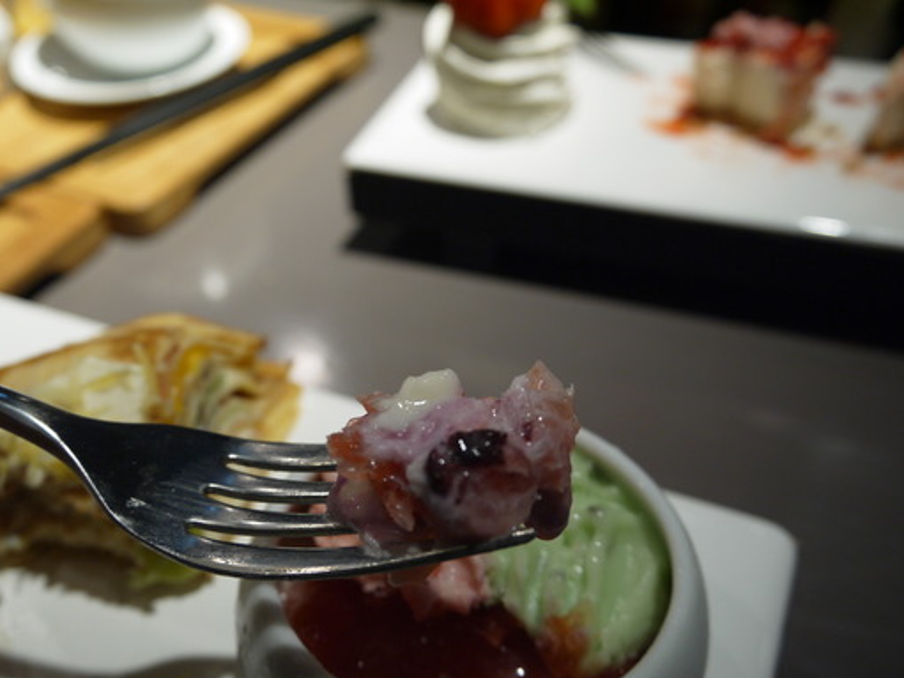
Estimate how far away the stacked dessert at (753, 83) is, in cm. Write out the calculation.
Edges: (697, 47), (814, 89)
Physical span ≈ 5.8 cm
Span in the image = √((814 - 697)² + (89 - 47)²) = 124 px
Focal length ≈ 860 px
Depth = focal length × physical span / span in the image = 860 × 5.8 / 124 = 40.2 cm
